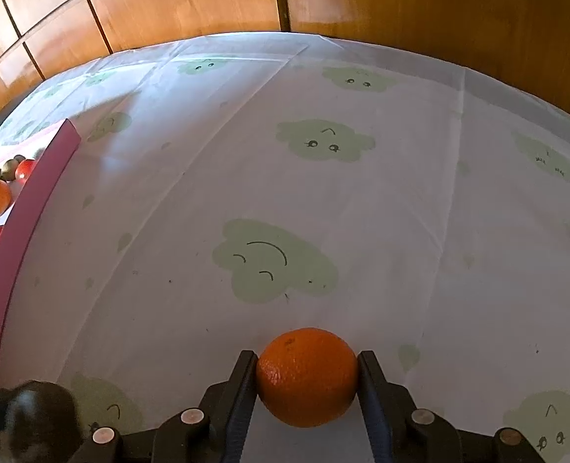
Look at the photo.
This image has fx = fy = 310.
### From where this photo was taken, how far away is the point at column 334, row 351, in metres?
The depth is 0.100 metres.

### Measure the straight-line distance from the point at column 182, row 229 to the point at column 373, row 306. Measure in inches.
Approximately 4.6 inches.

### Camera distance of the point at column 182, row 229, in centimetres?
About 17.5 centimetres.

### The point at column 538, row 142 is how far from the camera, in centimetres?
19.5 centimetres.

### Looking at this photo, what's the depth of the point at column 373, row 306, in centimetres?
The camera is 13.8 centimetres from the point at column 373, row 306.

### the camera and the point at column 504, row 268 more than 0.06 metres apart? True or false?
True

